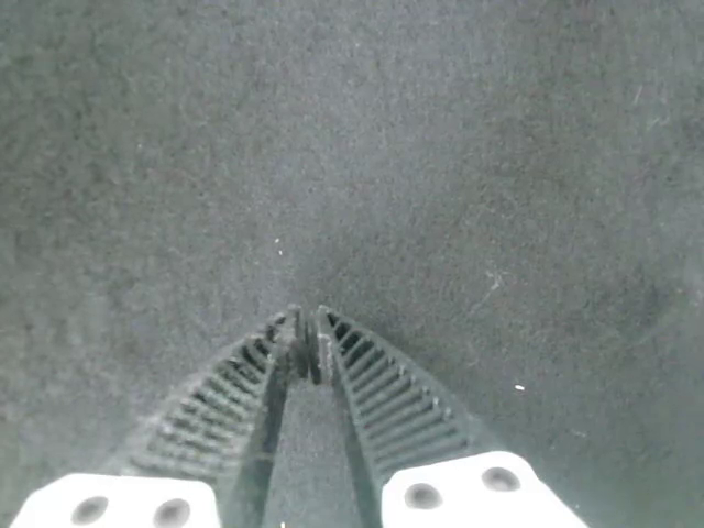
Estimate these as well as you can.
[request] Does the spot at pixel column 529, row 397 sit beyond the 6 centimetres mark from the camera? Reply YES or NO.
[reply] YES
[request] From where this photo was taken, how far away is the spot at pixel column 76, row 314 (cm)?
[reply] about 12.6 centimetres
[request] What distance separates the spot at pixel column 251, row 174 from the spot at pixel column 619, row 502 (cm)?
[reply] about 13.8 centimetres
[request] Depth to the spot at pixel column 251, row 174, please. Give it in cm.
[reply] about 12.8 centimetres
[request] What distance separates the spot at pixel column 700, row 39 from the camera (cm)?
[reply] about 13.6 centimetres
